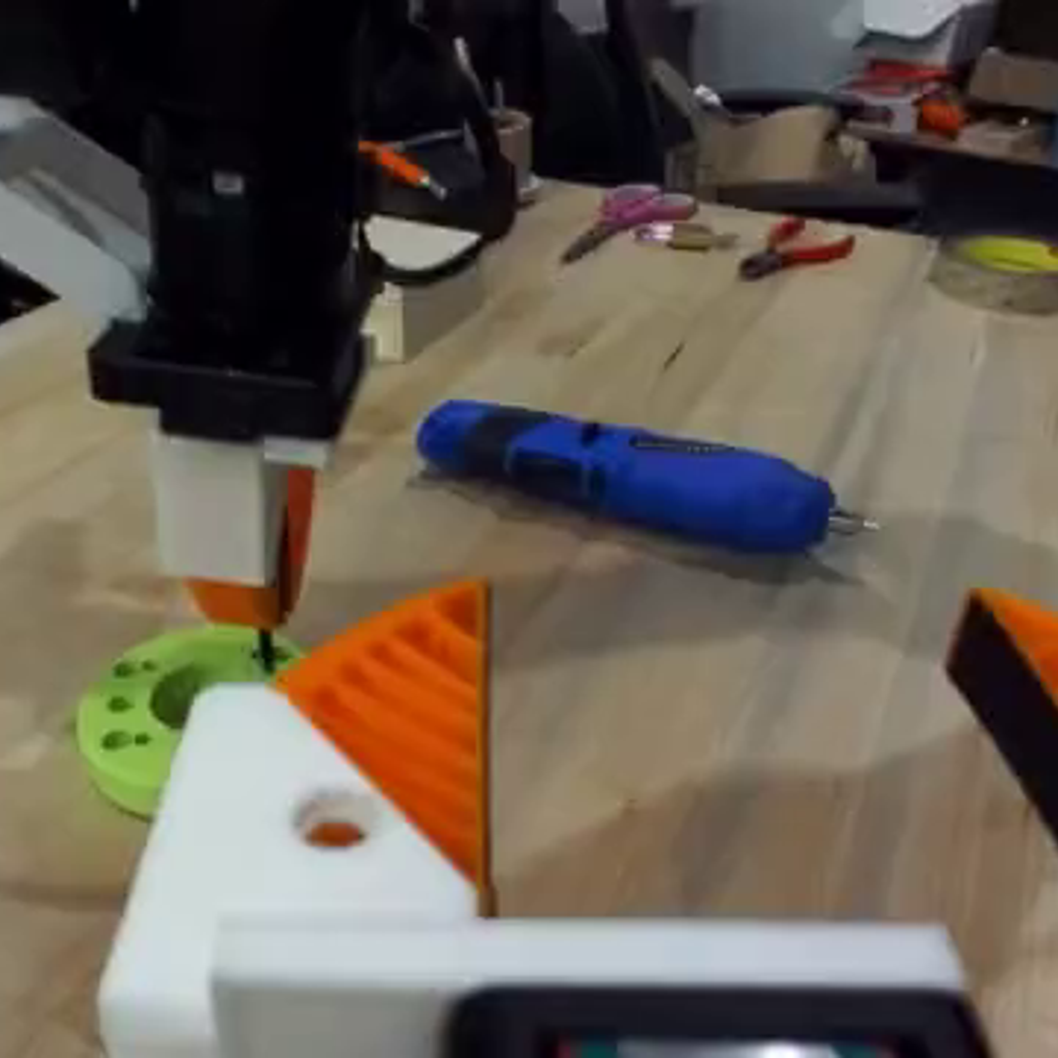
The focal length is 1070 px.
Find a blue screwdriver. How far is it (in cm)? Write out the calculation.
Position in the image: (715, 495)
Endpoints: (417, 436), (873, 525)
Apparent size = sqrt((873 - 417)^2 + (525 - 436)^2) = 465 px
True size ≈ 23.0 cm
Depth = focal length * true size / apparent size = 1070 * 23.0 / 465 = 52.9 cm
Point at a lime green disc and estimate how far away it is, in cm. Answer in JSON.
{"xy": [133, 709], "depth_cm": 38.2}
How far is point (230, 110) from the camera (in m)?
0.251
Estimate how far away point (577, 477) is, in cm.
51.4
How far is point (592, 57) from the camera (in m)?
1.637
